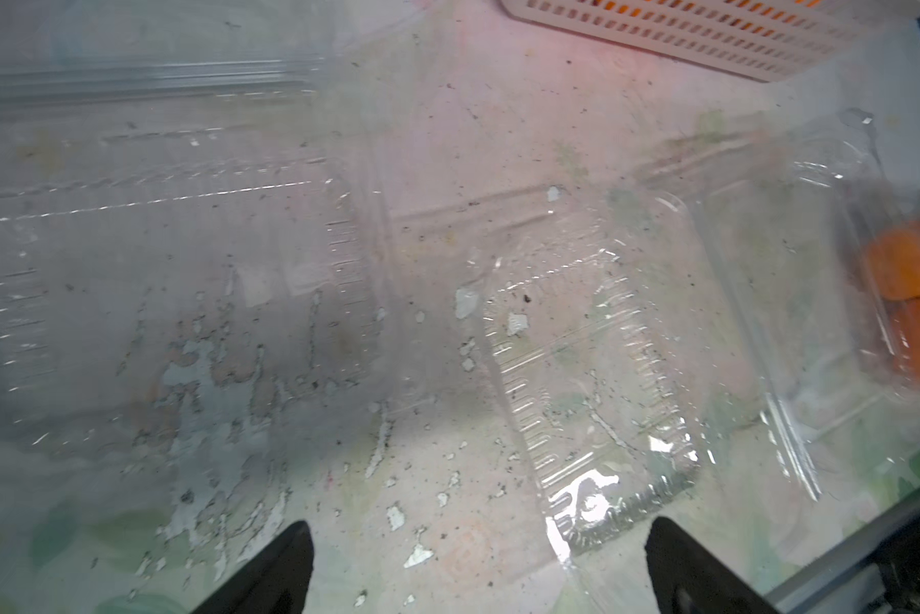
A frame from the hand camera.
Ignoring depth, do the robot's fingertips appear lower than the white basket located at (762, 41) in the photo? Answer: Yes
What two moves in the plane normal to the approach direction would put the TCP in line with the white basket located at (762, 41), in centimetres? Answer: Right by 22.6 cm / up by 15.5 cm
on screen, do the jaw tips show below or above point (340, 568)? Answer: Above
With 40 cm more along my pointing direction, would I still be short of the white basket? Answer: No
